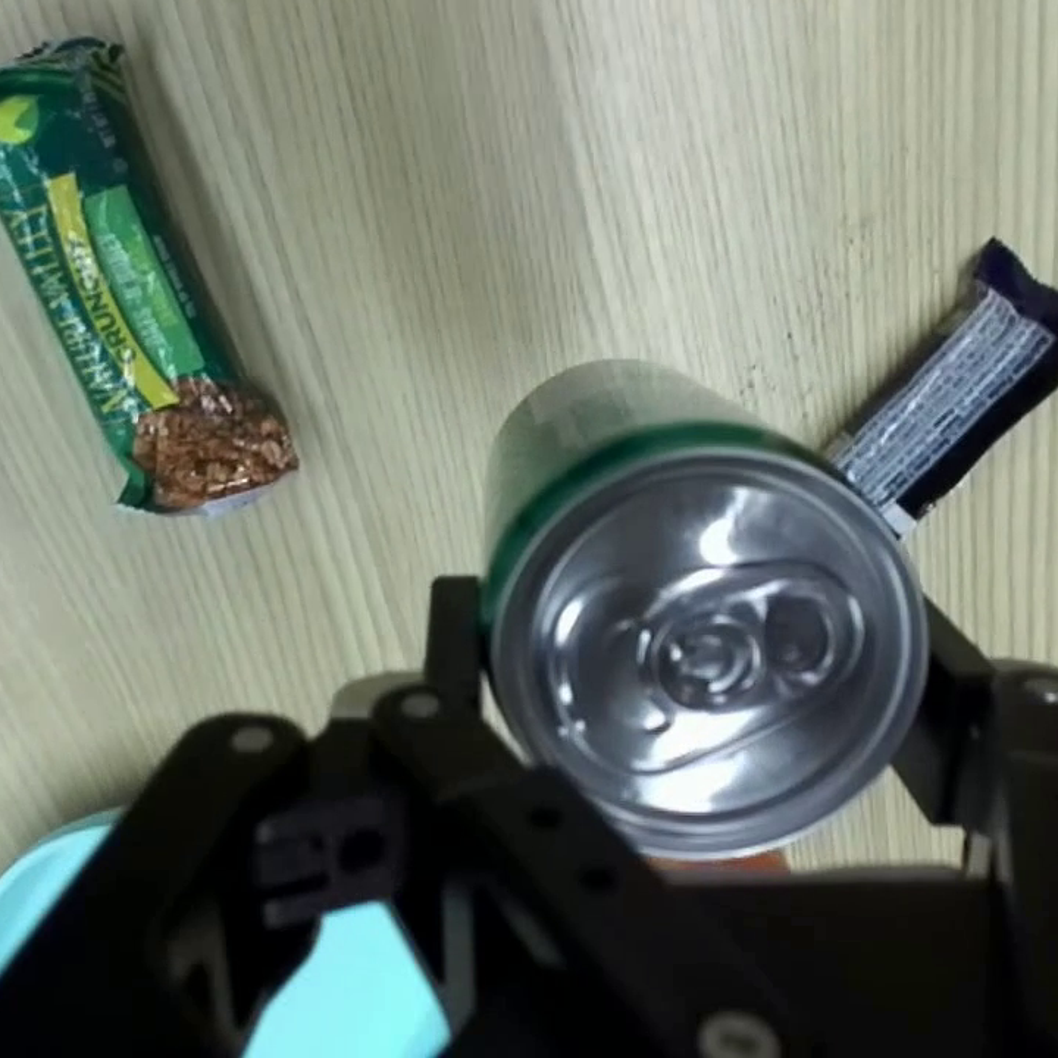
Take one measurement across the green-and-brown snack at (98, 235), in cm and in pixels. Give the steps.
Real size ≈ 12.5 cm
Endpoints: (13, 62), (229, 500)
Size in the image = √((229 - 13)² + (500 - 62)²) = 488 px
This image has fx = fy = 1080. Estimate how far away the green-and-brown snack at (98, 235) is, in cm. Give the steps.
Depth = focal length × real size / size in the image = 1080 × 12.5 / 488 = 27.7 cm
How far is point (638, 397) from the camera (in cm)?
15.4
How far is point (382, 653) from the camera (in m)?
0.363
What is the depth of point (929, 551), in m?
0.355
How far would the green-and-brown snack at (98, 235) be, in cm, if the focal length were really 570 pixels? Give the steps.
Depth = focal length × real size / size in the image = 570 × 12.5 / 488 = 14.6 cm
